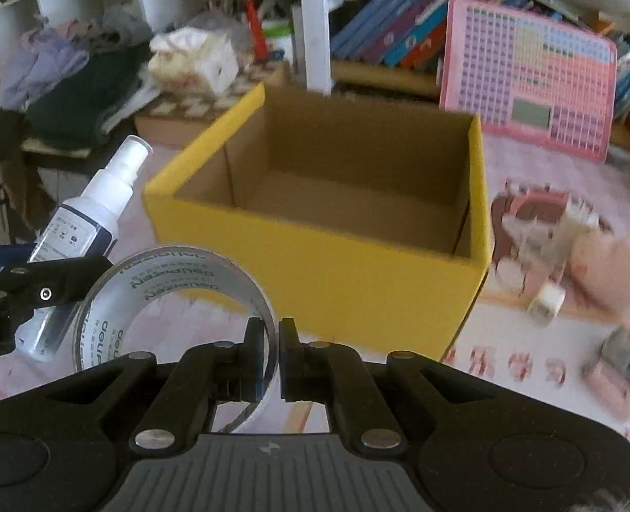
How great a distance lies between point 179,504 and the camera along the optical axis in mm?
41

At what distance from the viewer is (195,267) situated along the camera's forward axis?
0.463ft

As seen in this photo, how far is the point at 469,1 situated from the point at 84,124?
2.126ft

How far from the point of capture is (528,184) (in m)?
0.47

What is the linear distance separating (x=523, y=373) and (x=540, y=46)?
51.0 cm

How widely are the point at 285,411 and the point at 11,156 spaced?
2.267 feet

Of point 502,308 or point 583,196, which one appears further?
point 583,196

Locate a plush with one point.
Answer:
[614, 274]

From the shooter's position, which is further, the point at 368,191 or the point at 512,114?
the point at 512,114

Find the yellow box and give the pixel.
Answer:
(331, 268)

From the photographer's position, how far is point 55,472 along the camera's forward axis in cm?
4.1

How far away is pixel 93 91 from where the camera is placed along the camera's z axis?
52.4 centimetres

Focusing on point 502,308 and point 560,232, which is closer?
point 502,308

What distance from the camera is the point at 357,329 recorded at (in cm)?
28.4

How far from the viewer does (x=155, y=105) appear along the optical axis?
1.750 feet

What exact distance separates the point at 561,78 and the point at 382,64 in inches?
13.17

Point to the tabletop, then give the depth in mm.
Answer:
[553, 346], 296 mm

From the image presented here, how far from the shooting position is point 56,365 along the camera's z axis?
0.28m

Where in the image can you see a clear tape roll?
(172, 299)

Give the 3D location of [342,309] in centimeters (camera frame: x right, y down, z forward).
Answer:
(2.0, 3.8, 27.2)

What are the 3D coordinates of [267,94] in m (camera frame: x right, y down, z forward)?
(-0.050, -0.180, 0.400)
